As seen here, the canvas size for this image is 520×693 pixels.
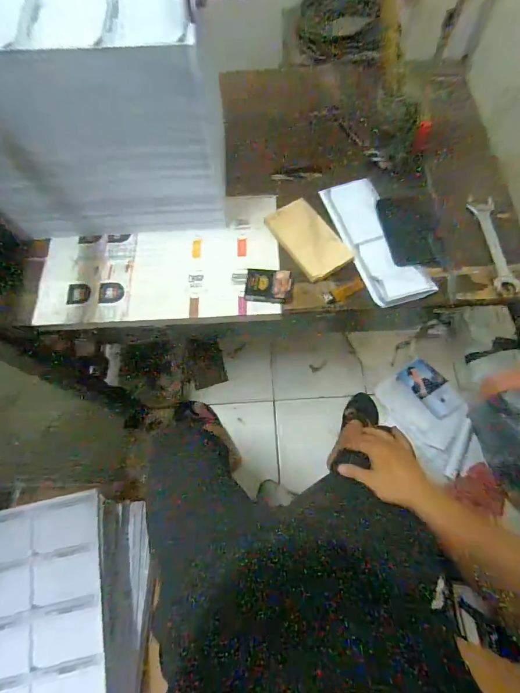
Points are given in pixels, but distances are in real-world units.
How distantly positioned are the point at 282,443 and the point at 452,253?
0.70 metres

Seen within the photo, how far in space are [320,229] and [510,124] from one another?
113.4cm

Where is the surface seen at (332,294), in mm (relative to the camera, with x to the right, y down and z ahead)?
(141, -100, 681)

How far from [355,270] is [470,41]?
3.655ft

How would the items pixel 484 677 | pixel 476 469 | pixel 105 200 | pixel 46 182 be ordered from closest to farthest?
pixel 484 677 < pixel 46 182 < pixel 105 200 < pixel 476 469

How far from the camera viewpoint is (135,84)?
0.61 m

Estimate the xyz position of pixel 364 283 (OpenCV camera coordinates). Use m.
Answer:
(0.205, -0.123, 0.689)

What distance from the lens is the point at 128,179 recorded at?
70.9 cm

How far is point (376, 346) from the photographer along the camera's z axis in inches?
44.21

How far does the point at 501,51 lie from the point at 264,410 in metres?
1.38

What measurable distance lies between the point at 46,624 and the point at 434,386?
1144 mm

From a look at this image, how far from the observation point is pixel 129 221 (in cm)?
75.7

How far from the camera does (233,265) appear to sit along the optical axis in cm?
71.0

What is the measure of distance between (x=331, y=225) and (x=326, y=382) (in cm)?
57.4

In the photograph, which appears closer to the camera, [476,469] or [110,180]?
[110,180]

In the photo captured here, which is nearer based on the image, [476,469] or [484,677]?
[484,677]

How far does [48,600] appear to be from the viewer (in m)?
0.78

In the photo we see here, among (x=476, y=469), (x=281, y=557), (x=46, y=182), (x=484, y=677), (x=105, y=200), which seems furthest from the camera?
(x=476, y=469)

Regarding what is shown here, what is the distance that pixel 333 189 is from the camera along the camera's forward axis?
0.75 m

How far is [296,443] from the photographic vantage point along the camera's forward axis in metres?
1.10

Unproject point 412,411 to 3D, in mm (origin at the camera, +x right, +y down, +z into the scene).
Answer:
(464, 197, 1072)

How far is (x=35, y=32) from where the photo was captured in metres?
0.43

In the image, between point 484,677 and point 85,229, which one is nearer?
point 484,677
